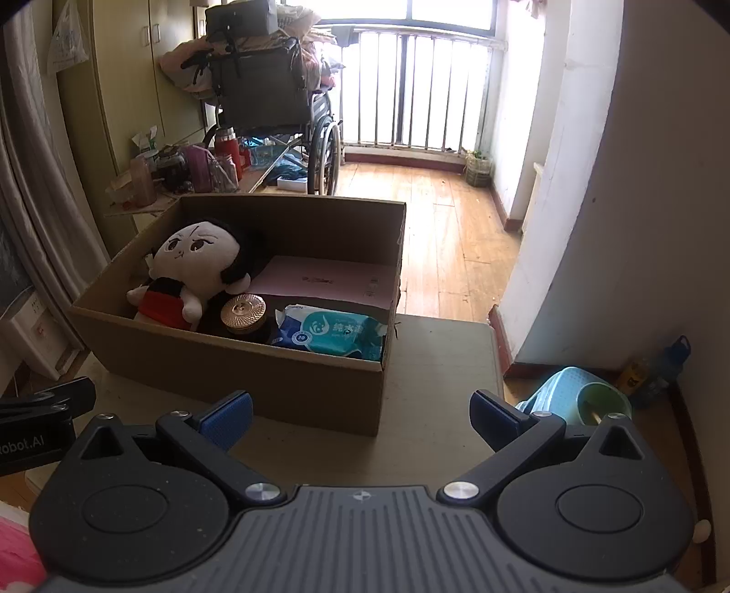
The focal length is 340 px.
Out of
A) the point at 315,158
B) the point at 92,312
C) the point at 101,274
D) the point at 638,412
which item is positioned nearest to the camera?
the point at 92,312

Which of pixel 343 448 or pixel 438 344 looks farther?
pixel 438 344

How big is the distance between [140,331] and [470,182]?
233.4 centimetres

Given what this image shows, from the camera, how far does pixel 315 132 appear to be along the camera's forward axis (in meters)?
1.324

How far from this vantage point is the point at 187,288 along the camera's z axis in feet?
1.247

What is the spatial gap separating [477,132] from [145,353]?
2497mm

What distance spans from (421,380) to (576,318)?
2.363ft

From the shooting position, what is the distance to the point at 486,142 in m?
2.133

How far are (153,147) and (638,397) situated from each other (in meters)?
2.068

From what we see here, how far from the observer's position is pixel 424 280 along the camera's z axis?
146.1cm

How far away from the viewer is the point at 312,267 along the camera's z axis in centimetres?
48.8

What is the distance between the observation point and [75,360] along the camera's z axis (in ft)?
3.376

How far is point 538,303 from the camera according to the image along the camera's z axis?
2.820 ft

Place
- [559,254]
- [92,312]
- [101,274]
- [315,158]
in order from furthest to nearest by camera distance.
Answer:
[315,158]
[559,254]
[101,274]
[92,312]

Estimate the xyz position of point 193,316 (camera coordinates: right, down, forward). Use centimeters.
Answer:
(-19.6, 0.5, 36.1)

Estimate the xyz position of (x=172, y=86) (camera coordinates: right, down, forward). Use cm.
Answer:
(-90.6, -108.2, 116.5)

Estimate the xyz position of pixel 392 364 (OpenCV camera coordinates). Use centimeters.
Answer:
(3.5, 6.0, 39.4)

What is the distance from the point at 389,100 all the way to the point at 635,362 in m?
2.189

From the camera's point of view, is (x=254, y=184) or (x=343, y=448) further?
(x=254, y=184)

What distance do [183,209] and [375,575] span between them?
0.586 meters

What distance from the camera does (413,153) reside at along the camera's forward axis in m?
2.247

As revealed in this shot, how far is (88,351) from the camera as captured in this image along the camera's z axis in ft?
3.493

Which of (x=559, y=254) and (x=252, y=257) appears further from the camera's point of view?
(x=559, y=254)
